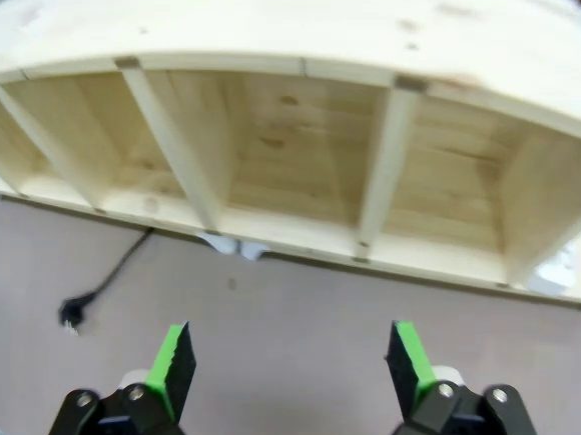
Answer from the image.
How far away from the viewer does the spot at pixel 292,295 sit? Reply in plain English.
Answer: In camera coordinates, the spot at pixel 292,295 has a depth of 47.7cm.
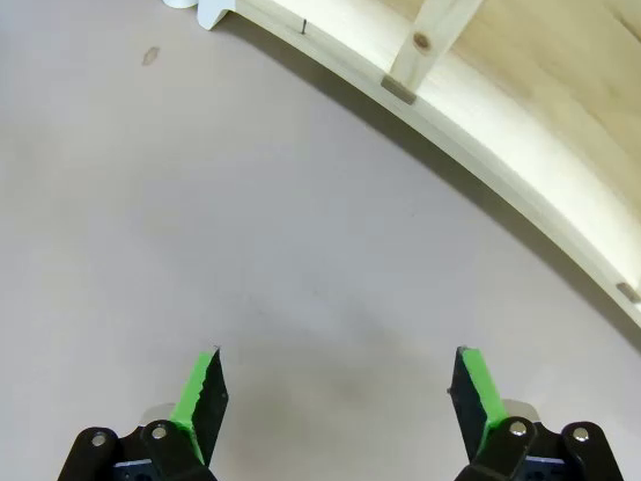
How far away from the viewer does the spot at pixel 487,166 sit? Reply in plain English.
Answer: In camera coordinates, the spot at pixel 487,166 has a depth of 21.5cm.
